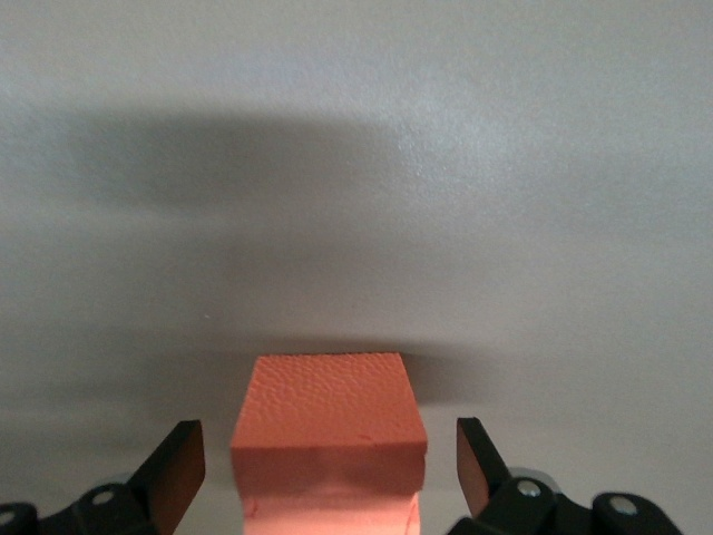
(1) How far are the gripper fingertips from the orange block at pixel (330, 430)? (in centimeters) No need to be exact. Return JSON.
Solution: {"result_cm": 3}
